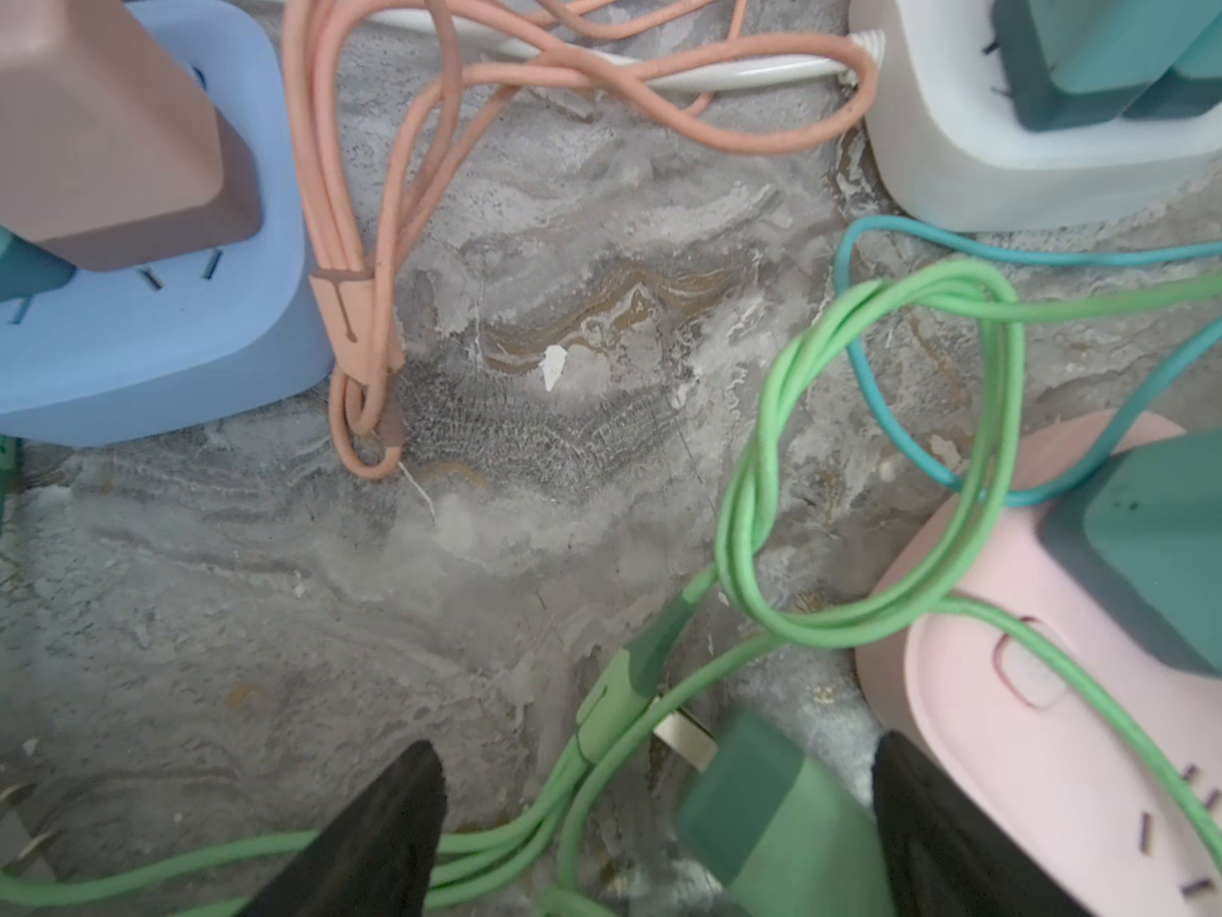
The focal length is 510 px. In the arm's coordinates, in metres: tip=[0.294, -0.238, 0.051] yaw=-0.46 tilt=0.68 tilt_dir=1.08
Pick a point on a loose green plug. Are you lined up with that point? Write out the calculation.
Loose green plug: at (777, 818)
Spot straight below the gripper: (648, 724)
Error right in the picture ≈ 0.023 m
Error up in the picture ≈ -0.008 m
Picture right, in the arm's axes = (cos(yaw), sin(yaw)) = (cos(-0.46), sin(-0.46)) = (0.896, -0.444)
Picture up, in the arm's axes = (-sin(yaw), cos(yaw)) = (0.444, 0.896)
Move = error right · picture right + error up · picture up = 0.023 · (0.896, -0.444) + (-0.008) · (0.444, 0.896) = (0.017, -0.017) m
New position = tip + move = (0.294, -0.238) + (0.017, -0.017) = (0.311, -0.255) m
Length of the move = √(0.017² + (-0.017)²) = 0.024 m
Lined up (within 0.02 m)? 0.024 ≥ 0.02, so no
